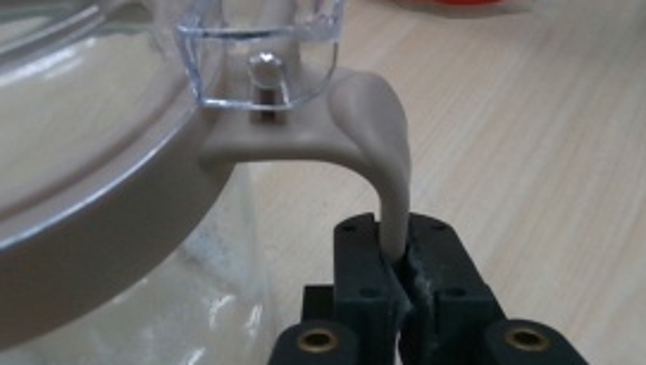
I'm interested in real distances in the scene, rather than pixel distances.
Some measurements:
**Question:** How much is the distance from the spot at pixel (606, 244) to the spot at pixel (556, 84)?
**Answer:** approximately 8.6 cm

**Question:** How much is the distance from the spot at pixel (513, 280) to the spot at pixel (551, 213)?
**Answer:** approximately 3.3 cm

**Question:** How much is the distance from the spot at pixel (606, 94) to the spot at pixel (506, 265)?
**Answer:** approximately 10.8 cm

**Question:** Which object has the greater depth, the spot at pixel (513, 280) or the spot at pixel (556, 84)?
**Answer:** the spot at pixel (556, 84)

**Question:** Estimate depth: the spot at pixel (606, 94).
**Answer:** approximately 21.7 cm

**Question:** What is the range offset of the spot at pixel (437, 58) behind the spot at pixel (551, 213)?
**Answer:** approximately 6.2 cm

